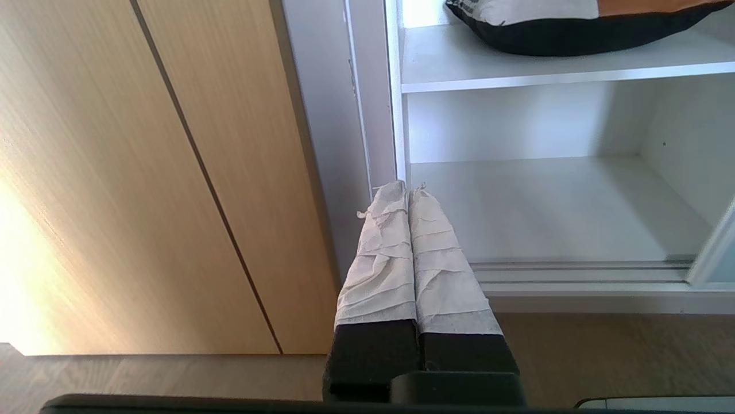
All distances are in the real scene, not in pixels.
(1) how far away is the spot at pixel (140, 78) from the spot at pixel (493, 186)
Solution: roughly 921 millimeters
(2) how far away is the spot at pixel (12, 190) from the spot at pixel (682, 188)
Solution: roughly 1342 millimeters
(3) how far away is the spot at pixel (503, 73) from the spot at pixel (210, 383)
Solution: roughly 837 millimeters
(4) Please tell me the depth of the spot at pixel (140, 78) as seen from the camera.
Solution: roughly 441 millimeters
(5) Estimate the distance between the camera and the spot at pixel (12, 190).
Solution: roughly 535 millimeters
